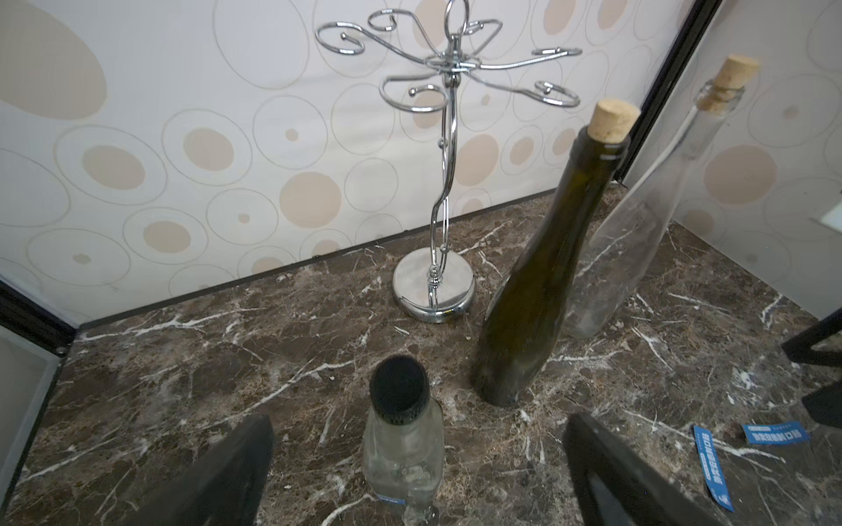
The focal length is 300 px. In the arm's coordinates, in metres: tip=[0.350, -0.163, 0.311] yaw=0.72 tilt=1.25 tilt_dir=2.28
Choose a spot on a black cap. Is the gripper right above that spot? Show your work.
Black cap: pixel (399, 388)
Spot straight below the gripper: below the picture
Gap right in the picture: about -0.008 m
Gap up in the picture: about 0.026 m
Picture right, in the arm's axes = (cos(yaw), sin(yaw)) = (cos(0.72), sin(0.72)) = (0.752, 0.659)
Picture up, in the arm's axes = (-sin(yaw), cos(yaw)) = (-0.659, 0.752)
Move = gap right * picture right + gap up * picture up = -0.008 * (0.752, 0.659) + 0.026 * (-0.659, 0.752) = (-0.023, 0.014) m
Target = tip + move = (0.350, -0.163) + (-0.023, 0.014) = (0.327, -0.149) m
Length of the move = sqrt((-0.023)^2 + 0.014^2) = 0.027 m
Lined up (within 0.02 m)? 0.027 >= 0.02, so no
